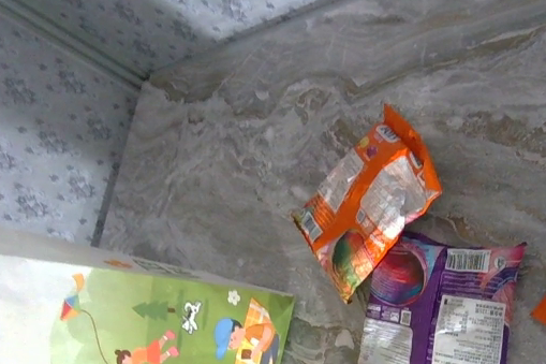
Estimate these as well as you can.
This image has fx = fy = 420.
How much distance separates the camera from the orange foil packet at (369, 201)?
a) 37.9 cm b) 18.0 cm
a
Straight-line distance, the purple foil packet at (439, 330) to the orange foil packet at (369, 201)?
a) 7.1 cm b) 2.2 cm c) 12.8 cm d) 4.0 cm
c
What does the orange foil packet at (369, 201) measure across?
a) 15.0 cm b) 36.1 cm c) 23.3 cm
a
